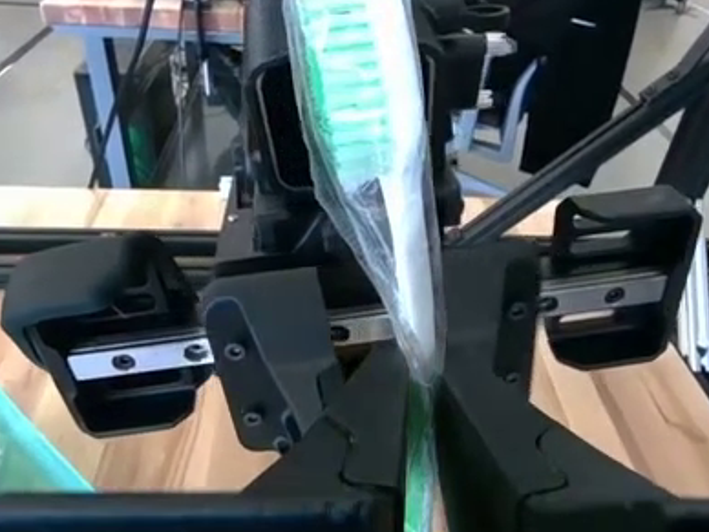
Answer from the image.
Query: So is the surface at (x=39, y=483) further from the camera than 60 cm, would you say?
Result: No.
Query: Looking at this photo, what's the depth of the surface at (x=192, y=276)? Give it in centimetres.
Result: Around 55.2 cm.
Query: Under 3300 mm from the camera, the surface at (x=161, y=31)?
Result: Yes.
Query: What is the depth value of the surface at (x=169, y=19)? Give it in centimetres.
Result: Around 137.5 cm.
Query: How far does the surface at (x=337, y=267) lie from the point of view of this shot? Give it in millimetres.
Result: Around 174 mm.
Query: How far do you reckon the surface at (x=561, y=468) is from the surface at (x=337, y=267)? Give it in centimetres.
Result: Around 11.7 cm.
